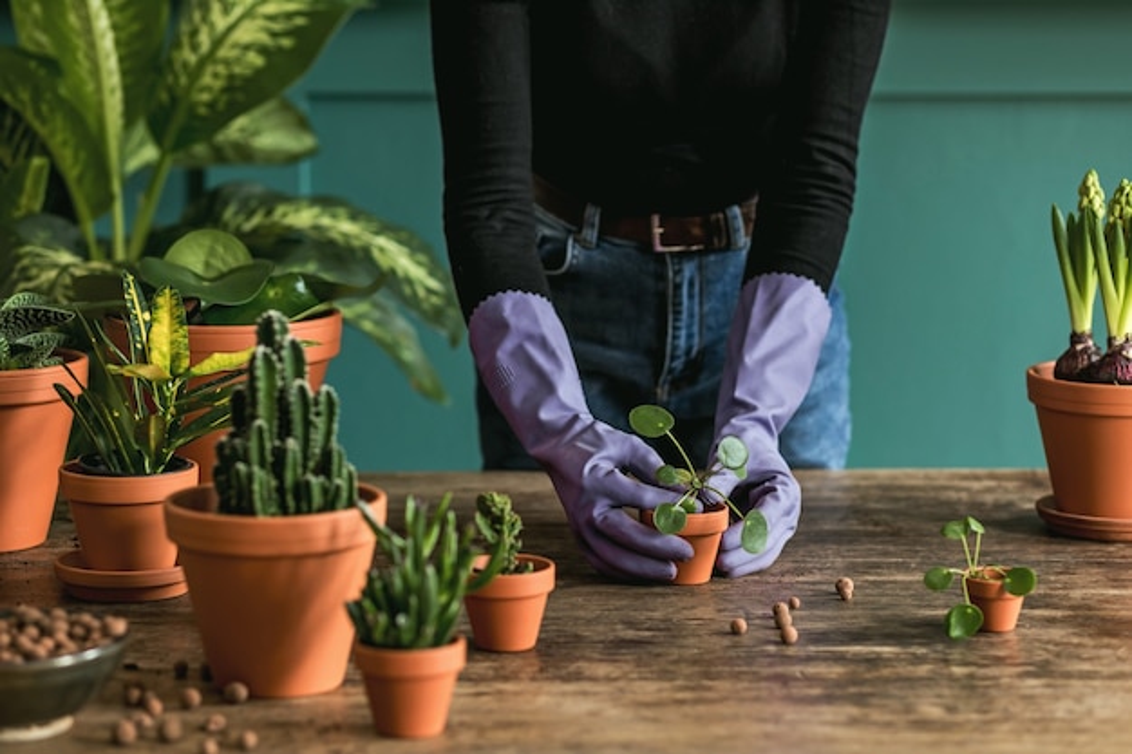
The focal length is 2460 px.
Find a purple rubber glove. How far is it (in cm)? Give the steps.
Pixel: (767, 404)
Edges: (745, 574), (782, 273)
Span in pixels = sqrt((782 - 745)^2 + (574 - 273)^2) = 303 px
Physical span: about 29.2 cm
Distance = focal length * physical span / span in pixels = 2460 * 29.2 / 303 = 237.1 cm
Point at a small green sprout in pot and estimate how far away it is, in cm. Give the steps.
Pixel: (697, 480)
Edges: (633, 409), (762, 550)
Span in pixels = sqrt((762 - 633)^2 + (550 - 409)^2) = 191 px
Physical span: about 16.0 cm
Distance = focal length * physical span / span in pixels = 2460 * 16.0 / 191 = 206.1 cm
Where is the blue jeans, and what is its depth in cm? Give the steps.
Pixel: (668, 342)
Edges: (556, 306), (845, 400)
Span in pixels = sqrt((845 - 556)^2 + (400 - 306)^2) = 304 px
Physical span: about 34.0 cm
Distance = focal length * physical span / span in pixels = 2460 * 34.0 / 304 = 275.1 cm
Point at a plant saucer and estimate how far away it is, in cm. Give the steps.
Pixel: (118, 581)
Edges: (55, 574), (187, 590)
Span in pixels = sqrt((187 - 55)^2 + (590 - 574)^2) = 133 px
Physical span: about 10.9 cm
Distance = focal length * physical span / span in pixels = 2460 * 10.9 / 133 = 201.6 cm
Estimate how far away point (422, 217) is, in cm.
369.6
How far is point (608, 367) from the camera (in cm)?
274.7
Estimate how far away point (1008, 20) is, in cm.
354.4
